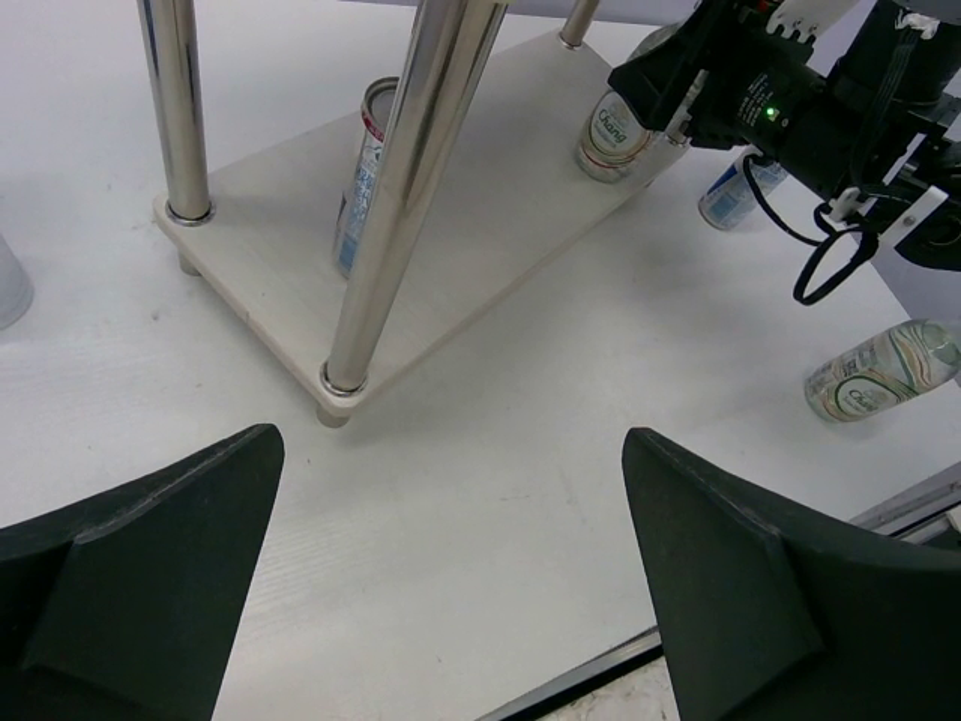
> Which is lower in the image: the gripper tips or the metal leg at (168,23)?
The gripper tips
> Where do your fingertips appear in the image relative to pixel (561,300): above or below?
Below
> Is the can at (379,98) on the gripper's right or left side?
Left
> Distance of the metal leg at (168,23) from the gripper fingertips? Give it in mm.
254 mm
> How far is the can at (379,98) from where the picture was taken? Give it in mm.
314 mm
